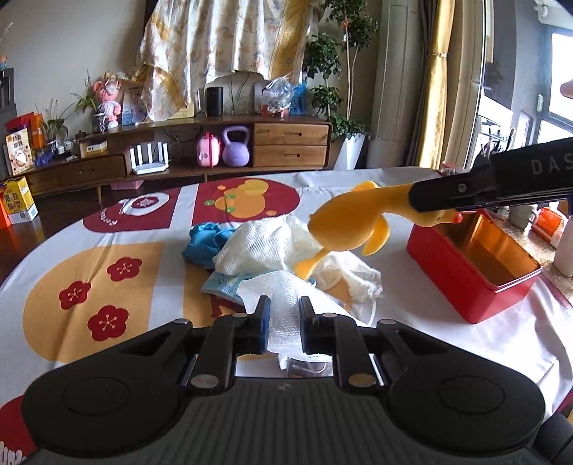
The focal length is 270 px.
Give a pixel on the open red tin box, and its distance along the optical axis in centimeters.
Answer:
(466, 283), 28.3 centimeters

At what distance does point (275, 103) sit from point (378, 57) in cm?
88.9

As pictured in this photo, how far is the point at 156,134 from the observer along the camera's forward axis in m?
1.611

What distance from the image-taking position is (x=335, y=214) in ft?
0.588

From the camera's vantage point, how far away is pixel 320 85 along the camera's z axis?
1.733 metres

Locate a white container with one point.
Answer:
(566, 247)

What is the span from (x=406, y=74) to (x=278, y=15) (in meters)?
0.982

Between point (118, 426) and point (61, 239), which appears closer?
point (118, 426)

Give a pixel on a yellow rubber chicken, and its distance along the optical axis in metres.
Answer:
(344,229), 0.177 metres

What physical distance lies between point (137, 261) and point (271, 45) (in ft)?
5.908

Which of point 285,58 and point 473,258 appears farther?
point 285,58

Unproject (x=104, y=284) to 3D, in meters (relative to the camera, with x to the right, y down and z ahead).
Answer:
(-0.244, 0.063, 0.301)

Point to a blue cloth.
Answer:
(204, 240)

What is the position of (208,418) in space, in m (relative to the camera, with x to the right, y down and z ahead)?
(-0.016, 0.038, 0.046)

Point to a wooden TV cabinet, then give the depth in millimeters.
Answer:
(287, 143), 1685 millimeters

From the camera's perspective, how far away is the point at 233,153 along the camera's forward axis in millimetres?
1649

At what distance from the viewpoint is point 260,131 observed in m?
1.603

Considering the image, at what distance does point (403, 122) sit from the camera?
1.673 metres

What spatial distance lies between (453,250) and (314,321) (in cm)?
29.8

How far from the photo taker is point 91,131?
1.481 meters

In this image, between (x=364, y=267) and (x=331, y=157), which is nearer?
(x=364, y=267)

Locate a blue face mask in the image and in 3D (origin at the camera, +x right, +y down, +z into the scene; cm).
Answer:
(222, 286), at (-7.0, 5.5, 29.7)

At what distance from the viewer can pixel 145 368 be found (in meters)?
0.059
